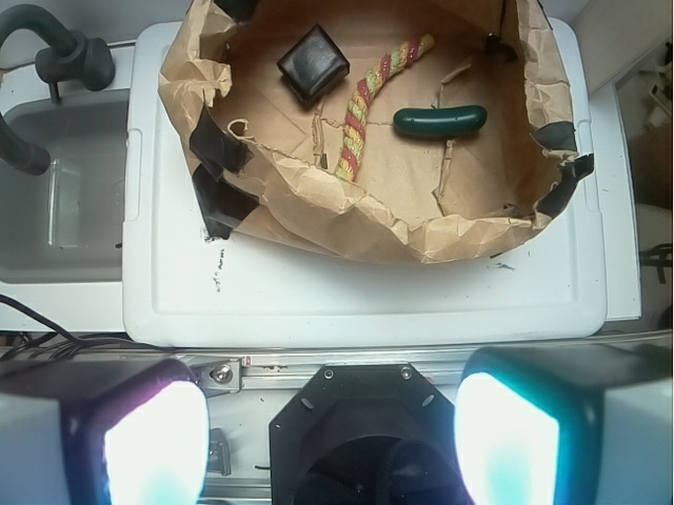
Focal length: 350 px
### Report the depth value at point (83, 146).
About 31.3 cm

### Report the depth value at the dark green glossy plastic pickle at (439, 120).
About 27.9 cm

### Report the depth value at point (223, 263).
About 29.5 cm

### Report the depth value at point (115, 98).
About 31.7 cm

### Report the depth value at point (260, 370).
About 28.7 cm

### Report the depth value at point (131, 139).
About 30.4 cm

